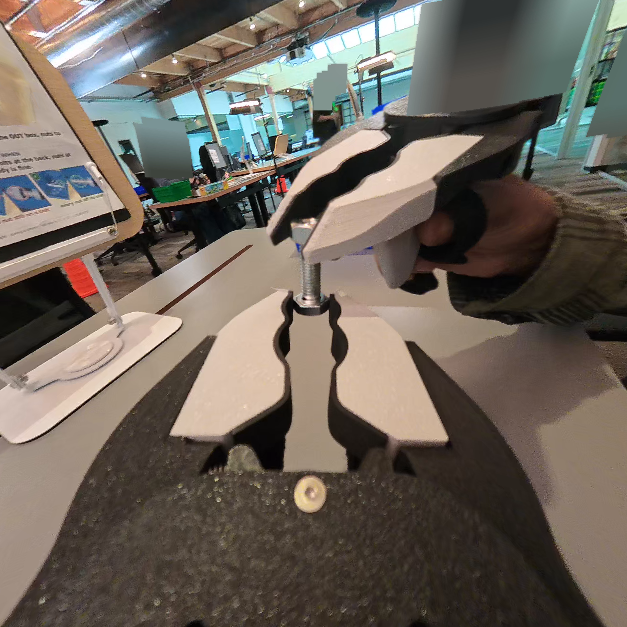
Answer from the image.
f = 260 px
How much depth separates the point at (607, 365) from the point at (16, 434)?
A: 6 centimetres
B: 14 centimetres
A
Is the point at (483, 328) set back farther from the camera than the point at (395, 106)?
A: No
B: Yes
B
What's the range from the camera to the point at (413, 449)?
A: 6 centimetres
B: 4 centimetres
A
Which one is deeper in the image, the point at (106, 254) or the point at (221, 339)?
A: the point at (106, 254)
B: the point at (221, 339)
A
In the actual world, the point at (221, 339) is how far from the point at (395, 106)?
A: 16 centimetres
B: 11 centimetres
C: 7 centimetres
D: 5 centimetres
A
need distance the point at (483, 328) to the point at (106, 254)
A: 282 centimetres
B: 518 centimetres
B
